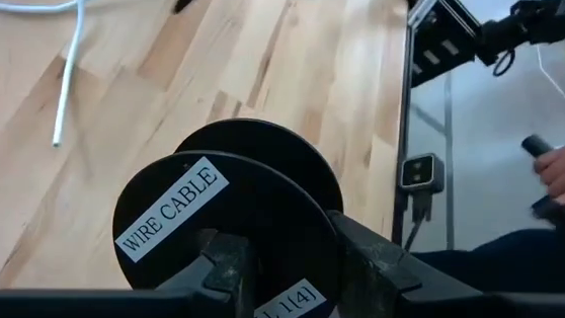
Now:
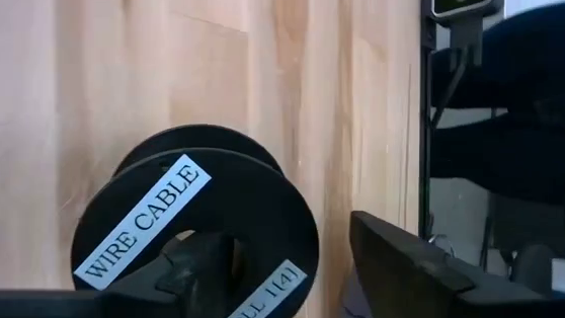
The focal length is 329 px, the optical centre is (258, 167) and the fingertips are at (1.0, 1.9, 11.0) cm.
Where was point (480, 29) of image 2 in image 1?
[430, 199]
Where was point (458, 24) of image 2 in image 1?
[417, 195]
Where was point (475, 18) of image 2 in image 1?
[426, 192]
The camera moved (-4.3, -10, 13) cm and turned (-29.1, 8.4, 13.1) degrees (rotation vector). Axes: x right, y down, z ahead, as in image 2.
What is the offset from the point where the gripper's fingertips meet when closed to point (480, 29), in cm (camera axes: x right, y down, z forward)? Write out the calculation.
Same point in image 1: (430, 199)
Lens distortion: small
Without the rotation = (430, 199) rotated by (29.1, -8.4, -13.1) degrees = (370, -10)
Shift in x = 370 − 480 = -110 px
Pixels from centre = 370 − 258 = 112 px
Depth = (focal length × move right − pixels from centre × move ahead) / shift = (329 × (-4.3) − 112 × 13) / (-110) = (-1414.7 − 1456) / (-110) = -2870.7 / (-110) = 26.1 cm
Right of the camera ≈ 17.9 cm
Down from the camera ≈ -11.1 cm
Offset = (right, down, depth) − fingertips = (17.9, -11.1, 26.1) − (1.0, 1.9, 11.0) = (16.9, -13.0, 15.1) cm
Would the fingertips close on that exact spot? no
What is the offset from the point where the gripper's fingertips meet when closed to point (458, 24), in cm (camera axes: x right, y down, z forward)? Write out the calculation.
Same point in image 1: (417, 195)
Lens distortion: small
Without the rotation = (417, 195) rotated by (29.1, -8.4, -13.1) degrees = (358, -12)
Shift in x = 358 − 458 = -100 px
Pixels from centre = 358 − 258 = 100 px
Depth = (focal length × move right − pixels from centre × move ahead) / shift = (329 × (-4.3) − 100 × 13) / (-100) = (-1414.7 − 1300) / (-100) = -2714.7 / (-100) = 27.1 cm
Right of the camera ≈ 16.7 cm
Down from the camera ≈ -11.9 cm
Offset = (right, down, depth) − fingertips = (16.7, -11.9, 27.1) − (1.0, 1.9, 11.0) = (15.7, -13.8, 16.1) cm
Would the fingertips close on that exact spot? no
